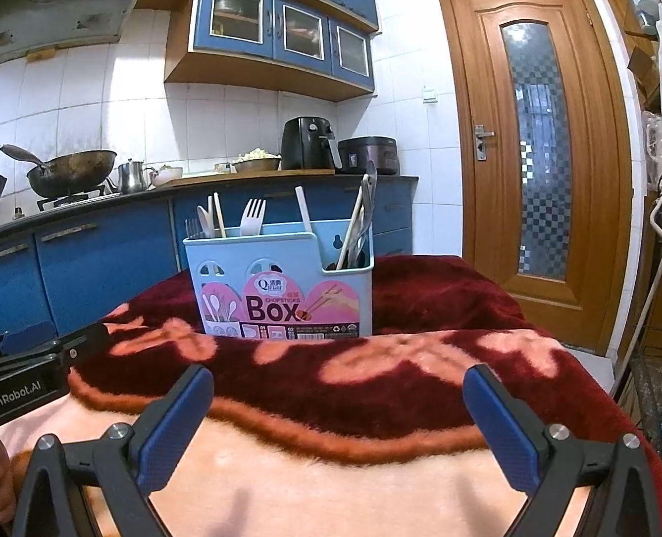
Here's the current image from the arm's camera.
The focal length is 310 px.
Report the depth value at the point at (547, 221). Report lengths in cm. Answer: Maybe 113.2 cm.
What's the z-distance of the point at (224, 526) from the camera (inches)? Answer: 3.8 in.
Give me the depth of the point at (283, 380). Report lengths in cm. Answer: 21.9 cm.
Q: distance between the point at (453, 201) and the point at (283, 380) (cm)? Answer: 145.5 cm
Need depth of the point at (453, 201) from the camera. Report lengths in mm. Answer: 1441 mm, roughly.
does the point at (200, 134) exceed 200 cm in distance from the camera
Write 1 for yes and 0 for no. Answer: 0
